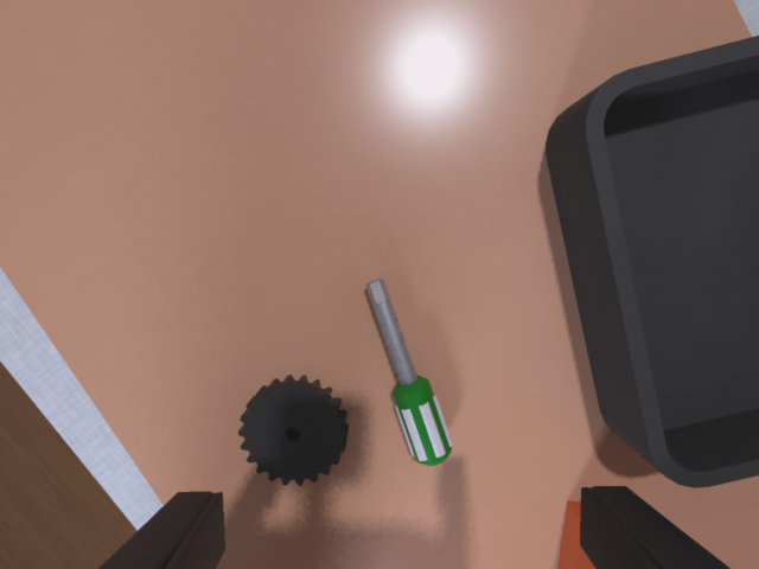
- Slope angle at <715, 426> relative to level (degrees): 90
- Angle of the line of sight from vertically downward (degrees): 6
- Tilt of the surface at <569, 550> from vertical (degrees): 0
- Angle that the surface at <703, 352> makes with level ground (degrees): 0
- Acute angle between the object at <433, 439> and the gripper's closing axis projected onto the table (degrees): 72
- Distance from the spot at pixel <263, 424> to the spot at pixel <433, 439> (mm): 80
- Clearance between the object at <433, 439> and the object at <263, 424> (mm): 25
